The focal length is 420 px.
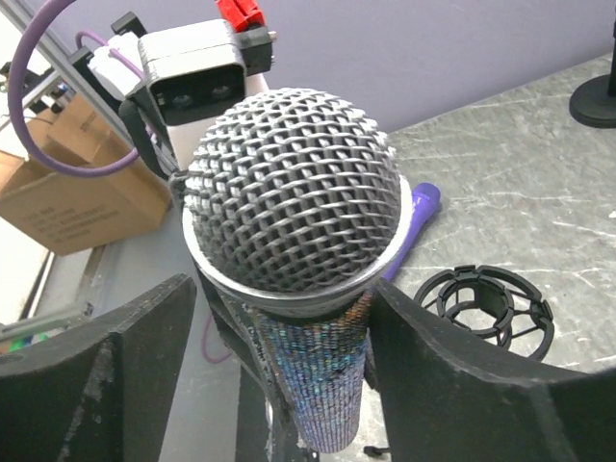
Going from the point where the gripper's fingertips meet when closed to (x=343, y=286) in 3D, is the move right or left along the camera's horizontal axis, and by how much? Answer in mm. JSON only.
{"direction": "right", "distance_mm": 18}

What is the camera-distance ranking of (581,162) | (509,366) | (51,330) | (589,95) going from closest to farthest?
(509,366), (581,162), (589,95), (51,330)

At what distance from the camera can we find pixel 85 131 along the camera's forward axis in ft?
2.714

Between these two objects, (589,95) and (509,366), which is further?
(589,95)

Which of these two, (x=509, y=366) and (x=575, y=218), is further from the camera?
(x=575, y=218)

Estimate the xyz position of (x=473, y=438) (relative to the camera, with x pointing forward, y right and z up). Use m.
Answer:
(0.062, 0.024, -0.031)

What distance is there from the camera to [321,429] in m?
0.190

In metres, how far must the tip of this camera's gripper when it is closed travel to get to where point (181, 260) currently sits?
0.762

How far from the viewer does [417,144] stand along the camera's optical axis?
0.793 m

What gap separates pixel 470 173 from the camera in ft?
2.299

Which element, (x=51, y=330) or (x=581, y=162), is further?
(x=51, y=330)

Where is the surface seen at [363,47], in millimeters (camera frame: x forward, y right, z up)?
(752, 99, 330)

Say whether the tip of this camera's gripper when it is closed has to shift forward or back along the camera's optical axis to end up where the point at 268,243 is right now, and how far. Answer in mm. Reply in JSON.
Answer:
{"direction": "back", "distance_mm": 70}

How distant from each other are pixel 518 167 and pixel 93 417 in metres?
0.713

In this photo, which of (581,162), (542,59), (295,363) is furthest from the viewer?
(542,59)

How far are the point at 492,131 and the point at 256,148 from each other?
754 millimetres

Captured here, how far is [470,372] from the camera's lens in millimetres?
63

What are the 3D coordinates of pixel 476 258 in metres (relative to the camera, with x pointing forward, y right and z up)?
(0.601, 0.240, -0.039)

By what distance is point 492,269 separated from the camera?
34.3 centimetres

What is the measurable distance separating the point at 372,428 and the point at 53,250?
939mm

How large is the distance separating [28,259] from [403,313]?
2827 millimetres

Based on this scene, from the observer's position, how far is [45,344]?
80 millimetres

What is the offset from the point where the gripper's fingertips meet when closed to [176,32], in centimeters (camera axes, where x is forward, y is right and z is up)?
(2.9, -4.6, 10.4)

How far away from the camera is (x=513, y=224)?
0.610m

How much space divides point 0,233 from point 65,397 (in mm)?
2794

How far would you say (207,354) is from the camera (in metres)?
0.686

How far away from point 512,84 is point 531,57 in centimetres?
5.6
